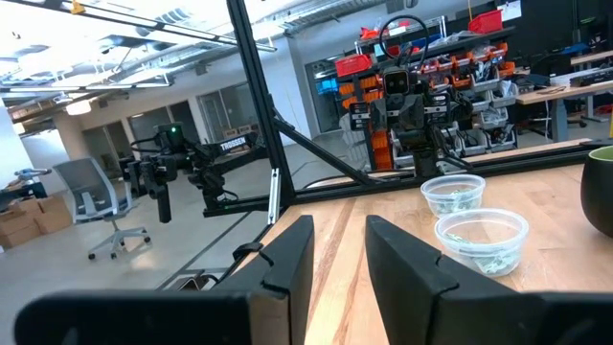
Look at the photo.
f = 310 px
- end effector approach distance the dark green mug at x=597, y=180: 0.25 m.
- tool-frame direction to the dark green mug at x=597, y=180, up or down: Down.
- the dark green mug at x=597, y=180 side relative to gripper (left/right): Right.
